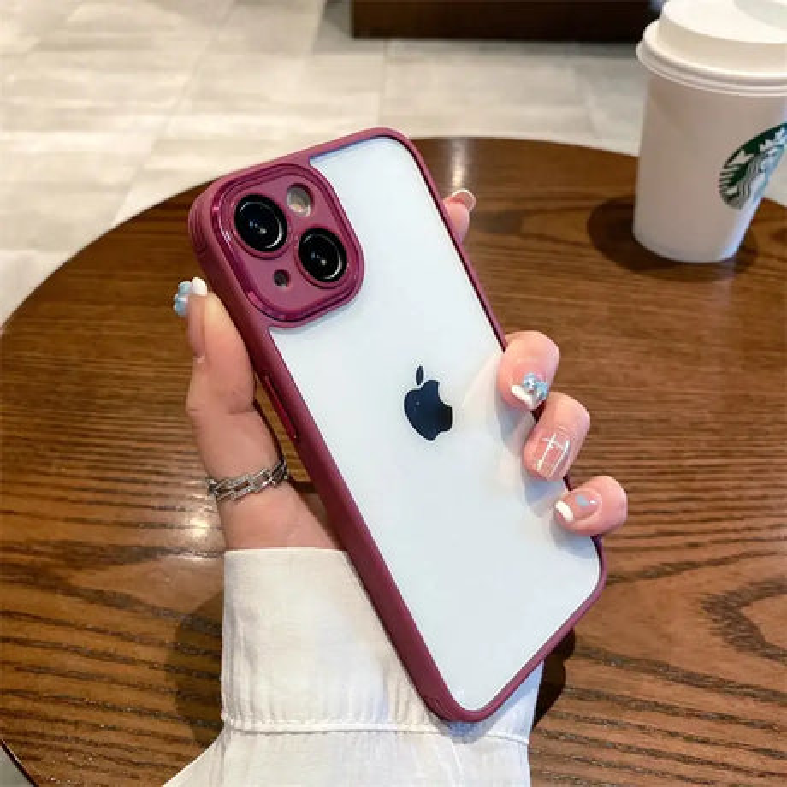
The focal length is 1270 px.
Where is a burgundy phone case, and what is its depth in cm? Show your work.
Pixel: (296, 411)
Edges: (245, 170), (466, 719)
Span in the image = √((466 − 245)² + (719 − 170)²) = 592 px
Real span ≈ 14.1 cm
Depth = focal length × real span ÷ span in the image = 1270 × 14.1 ÷ 592 = 30.2 cm
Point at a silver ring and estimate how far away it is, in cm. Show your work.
Pixel: (248, 483)
Edges: (209, 493), (288, 471)
Span in the image = √((288 − 209)² + (493 − 471)²) = 82 px
Real span ≈ 2.1 cm
Depth = focal length × real span ÷ span in the image = 1270 × 2.1 ÷ 82 = 32.5 cm
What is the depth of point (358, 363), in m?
0.313
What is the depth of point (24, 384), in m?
0.427
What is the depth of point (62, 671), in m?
0.342
